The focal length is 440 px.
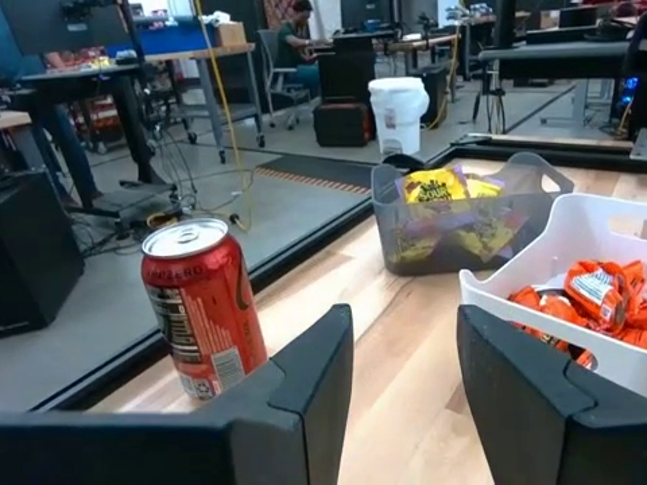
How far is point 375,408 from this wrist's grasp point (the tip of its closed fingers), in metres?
0.213

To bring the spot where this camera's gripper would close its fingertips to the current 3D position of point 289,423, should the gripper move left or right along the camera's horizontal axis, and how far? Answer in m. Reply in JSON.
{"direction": "left", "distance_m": 0.025}

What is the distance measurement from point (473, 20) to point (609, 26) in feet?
14.166

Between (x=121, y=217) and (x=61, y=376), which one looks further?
(x=121, y=217)

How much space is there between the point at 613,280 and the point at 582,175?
1.299 ft

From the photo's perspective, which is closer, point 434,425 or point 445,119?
point 434,425

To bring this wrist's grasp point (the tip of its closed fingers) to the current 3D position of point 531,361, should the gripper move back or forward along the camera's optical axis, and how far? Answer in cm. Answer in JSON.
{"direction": "back", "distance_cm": 3.7}

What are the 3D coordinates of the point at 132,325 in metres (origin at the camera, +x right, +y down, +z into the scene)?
(-0.849, 0.373, 2.039)

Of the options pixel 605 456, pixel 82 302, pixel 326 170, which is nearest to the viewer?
pixel 605 456

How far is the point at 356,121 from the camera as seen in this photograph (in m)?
4.076

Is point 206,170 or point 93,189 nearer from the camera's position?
point 93,189

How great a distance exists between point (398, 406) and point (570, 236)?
0.228 meters

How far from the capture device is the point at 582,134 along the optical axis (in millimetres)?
3643

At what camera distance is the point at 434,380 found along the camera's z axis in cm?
31.1

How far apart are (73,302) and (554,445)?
259.2cm

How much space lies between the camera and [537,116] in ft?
14.849

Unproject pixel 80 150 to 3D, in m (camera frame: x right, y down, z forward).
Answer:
(-1.584, -0.604, 3.014)

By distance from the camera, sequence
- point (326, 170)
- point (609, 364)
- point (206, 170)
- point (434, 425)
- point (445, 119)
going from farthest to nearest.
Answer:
1. point (445, 119)
2. point (206, 170)
3. point (326, 170)
4. point (434, 425)
5. point (609, 364)

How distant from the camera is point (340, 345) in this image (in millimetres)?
82

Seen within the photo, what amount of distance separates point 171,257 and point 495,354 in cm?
23.1

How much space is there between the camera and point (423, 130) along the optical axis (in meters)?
4.413

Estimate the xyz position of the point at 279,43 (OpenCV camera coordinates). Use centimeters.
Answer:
(-46.0, -213.3, 475.5)

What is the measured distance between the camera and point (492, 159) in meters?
0.740

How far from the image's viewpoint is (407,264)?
1.428 feet

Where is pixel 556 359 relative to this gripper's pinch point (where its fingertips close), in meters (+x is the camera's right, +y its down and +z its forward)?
(0.019, 0.000, -0.037)

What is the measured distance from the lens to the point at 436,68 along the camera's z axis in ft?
15.772

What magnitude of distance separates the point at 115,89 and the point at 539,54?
9.942 ft
